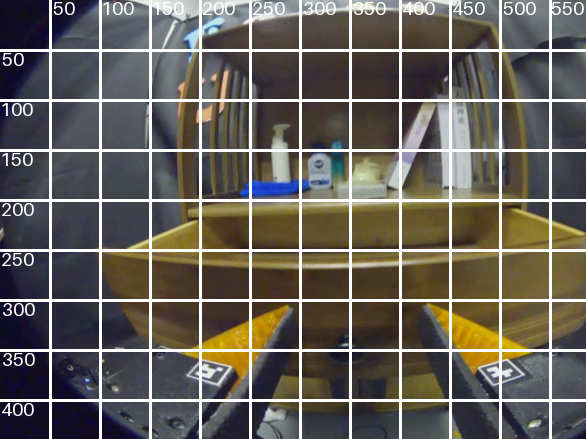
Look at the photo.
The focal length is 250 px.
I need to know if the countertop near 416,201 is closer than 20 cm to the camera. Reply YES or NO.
NO.
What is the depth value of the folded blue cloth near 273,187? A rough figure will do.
~57 cm.
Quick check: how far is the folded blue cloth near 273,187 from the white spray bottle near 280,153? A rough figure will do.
~12 cm.
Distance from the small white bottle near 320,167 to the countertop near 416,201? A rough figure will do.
~37 cm.
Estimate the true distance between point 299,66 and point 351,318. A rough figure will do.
~64 cm.
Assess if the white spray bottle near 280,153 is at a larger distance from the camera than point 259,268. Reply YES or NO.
YES.
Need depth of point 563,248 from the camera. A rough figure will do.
~10 cm.
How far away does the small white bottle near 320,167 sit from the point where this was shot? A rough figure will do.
~64 cm.
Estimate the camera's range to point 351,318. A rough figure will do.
~16 cm.
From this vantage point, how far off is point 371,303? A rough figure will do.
~15 cm.
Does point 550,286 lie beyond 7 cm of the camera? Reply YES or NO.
YES.
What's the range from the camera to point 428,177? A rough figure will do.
~56 cm.
